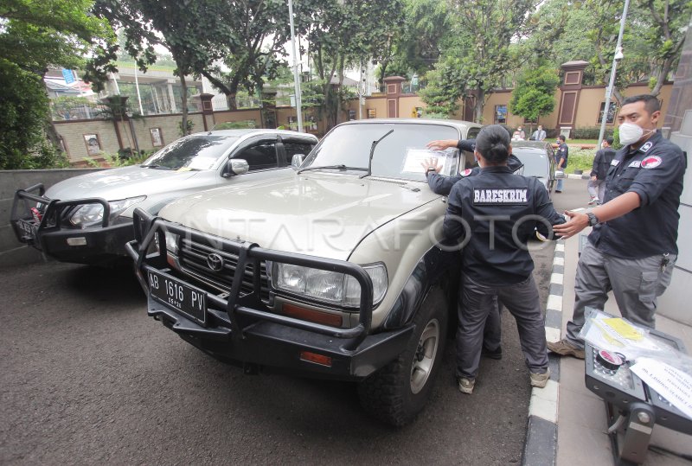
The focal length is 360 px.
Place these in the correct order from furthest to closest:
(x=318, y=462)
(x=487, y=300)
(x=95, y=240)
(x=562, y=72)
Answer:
(x=562, y=72) → (x=95, y=240) → (x=487, y=300) → (x=318, y=462)

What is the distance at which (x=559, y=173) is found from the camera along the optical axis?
27.3 ft

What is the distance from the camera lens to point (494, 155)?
225 cm

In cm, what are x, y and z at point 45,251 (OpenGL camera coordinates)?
(-294, -18, -357)

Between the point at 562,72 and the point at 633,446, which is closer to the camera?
the point at 633,446

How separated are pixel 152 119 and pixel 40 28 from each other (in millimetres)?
15238

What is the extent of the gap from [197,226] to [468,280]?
1.80m

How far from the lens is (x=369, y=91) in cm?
4284

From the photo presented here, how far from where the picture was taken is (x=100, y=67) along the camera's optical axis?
51.8 feet

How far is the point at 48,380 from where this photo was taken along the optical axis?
2713 millimetres

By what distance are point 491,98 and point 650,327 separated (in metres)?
26.7

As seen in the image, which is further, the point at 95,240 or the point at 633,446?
the point at 95,240

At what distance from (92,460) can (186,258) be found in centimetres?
123

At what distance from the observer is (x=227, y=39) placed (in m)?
16.0

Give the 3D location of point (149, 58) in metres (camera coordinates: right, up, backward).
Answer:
(-8.76, 7.78, -16.22)

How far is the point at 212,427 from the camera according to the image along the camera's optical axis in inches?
90.7

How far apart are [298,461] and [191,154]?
411cm

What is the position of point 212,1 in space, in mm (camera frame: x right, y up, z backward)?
(-5533, 9598, -15078)

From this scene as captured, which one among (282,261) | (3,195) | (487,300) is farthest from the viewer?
(3,195)

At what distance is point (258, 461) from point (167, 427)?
671 millimetres

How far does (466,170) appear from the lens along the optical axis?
2934 mm

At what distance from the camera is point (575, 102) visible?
23.0 m
